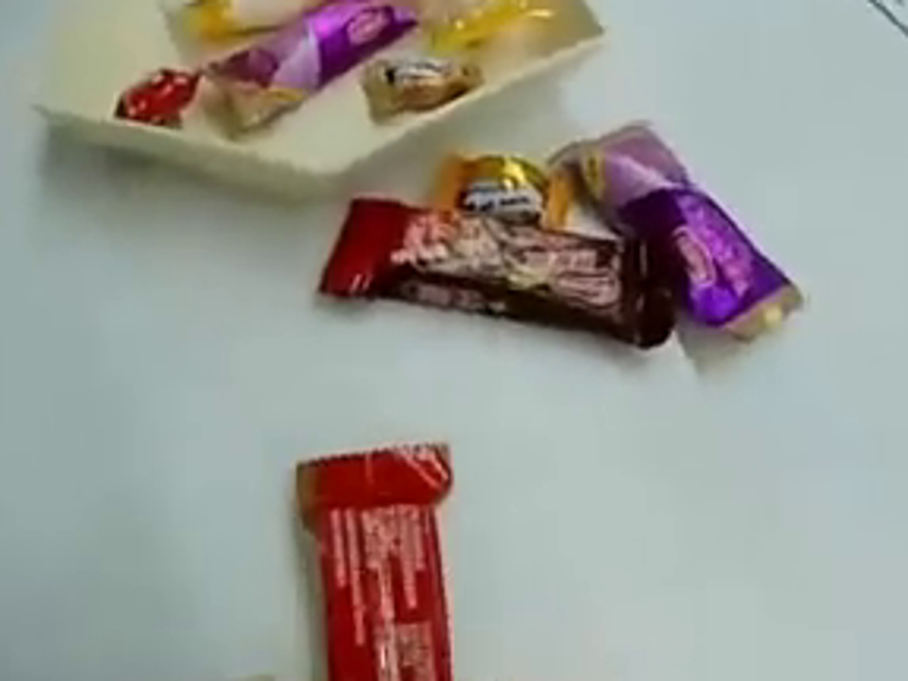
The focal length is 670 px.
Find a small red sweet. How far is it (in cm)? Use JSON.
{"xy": [162, 96], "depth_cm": 20.1}
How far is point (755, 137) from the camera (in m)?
0.221
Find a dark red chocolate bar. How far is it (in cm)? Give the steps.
Position in the image: (449, 260)
Edges: (335, 243), (673, 300)
Size in the image = √((673 - 335)² + (300 - 243)²) = 343 px
Real size ≈ 9.8 cm
Depth = focal length × real size / size in the image = 670 × 9.8 / 343 = 19.1 cm
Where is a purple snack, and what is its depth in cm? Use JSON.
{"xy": [638, 187], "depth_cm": 18.5}
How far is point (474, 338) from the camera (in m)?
0.182
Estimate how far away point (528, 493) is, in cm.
16.3
